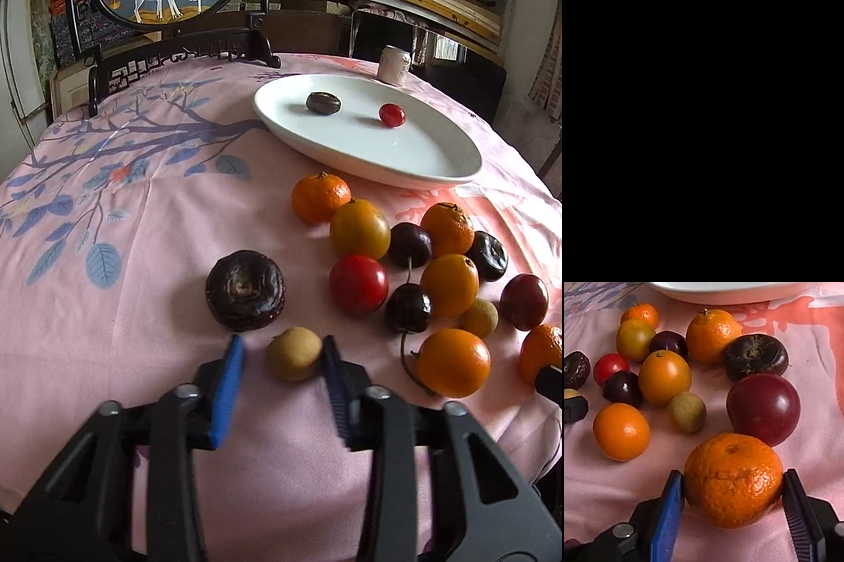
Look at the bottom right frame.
Please check if the mandarin @ (x=732, y=479)'s width goes beyond 6 cm.
no
From the camera's point of view, is the mandarin @ (x=732, y=479) or the dark red plum @ (x=763, y=408) farther away? Reply in plain English.
The dark red plum sits farther back.
